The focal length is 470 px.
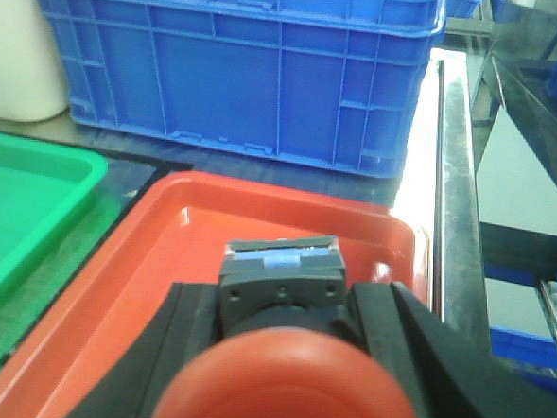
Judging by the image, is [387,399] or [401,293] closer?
[387,399]

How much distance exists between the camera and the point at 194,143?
0.556 meters

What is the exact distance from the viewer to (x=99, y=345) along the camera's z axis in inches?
13.91

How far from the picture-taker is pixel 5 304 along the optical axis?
38.1 cm

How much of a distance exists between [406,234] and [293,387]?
36.1 cm

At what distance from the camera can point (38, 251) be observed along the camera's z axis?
404 millimetres

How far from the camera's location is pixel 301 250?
0.124 metres

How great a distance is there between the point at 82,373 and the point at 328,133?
0.320m

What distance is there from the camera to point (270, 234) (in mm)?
446

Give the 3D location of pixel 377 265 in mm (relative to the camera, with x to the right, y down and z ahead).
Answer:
(89, 50, 418)

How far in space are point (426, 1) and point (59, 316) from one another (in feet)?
1.263

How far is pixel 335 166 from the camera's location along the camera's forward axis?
519mm

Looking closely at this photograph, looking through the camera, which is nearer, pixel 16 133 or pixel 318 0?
pixel 318 0

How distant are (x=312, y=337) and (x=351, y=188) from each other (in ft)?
1.426

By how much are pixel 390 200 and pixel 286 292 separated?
1.306ft

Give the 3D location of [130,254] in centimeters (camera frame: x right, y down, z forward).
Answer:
(-12.6, 3.9, 40.4)

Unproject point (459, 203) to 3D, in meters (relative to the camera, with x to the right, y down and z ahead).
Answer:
(0.177, -0.005, 0.456)

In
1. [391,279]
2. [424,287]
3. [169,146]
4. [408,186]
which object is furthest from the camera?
[169,146]

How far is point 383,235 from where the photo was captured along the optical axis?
16.95 inches

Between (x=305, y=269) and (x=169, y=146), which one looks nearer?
(x=305, y=269)

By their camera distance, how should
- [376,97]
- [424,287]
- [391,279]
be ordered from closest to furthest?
[424,287], [391,279], [376,97]

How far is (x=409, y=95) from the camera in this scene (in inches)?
17.92

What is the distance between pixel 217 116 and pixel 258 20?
0.414ft
